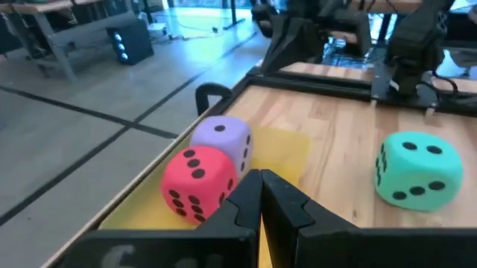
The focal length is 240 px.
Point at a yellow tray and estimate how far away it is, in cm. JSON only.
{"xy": [143, 212], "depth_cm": 35.7}
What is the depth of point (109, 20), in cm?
320.5
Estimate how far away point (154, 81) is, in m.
2.86
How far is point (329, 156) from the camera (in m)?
0.42
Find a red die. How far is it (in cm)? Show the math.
Pixel: (199, 179)
Edges: (173, 210), (221, 151)
Span in the image = √((221 − 173)² + (210 − 151)²) = 76 px
True span ≈ 10.1 cm
Distance = focal length × true span ÷ span in the image = 240 × 10.1 ÷ 76 = 31.9 cm
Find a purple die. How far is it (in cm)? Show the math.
Pixel: (222, 132)
Edges: (201, 122), (250, 155)
Span in the image = √((250 − 201)² + (155 − 122)²) = 59 px
True span ≈ 9.4 cm
Distance = focal length × true span ÷ span in the image = 240 × 9.4 ÷ 59 = 38.2 cm
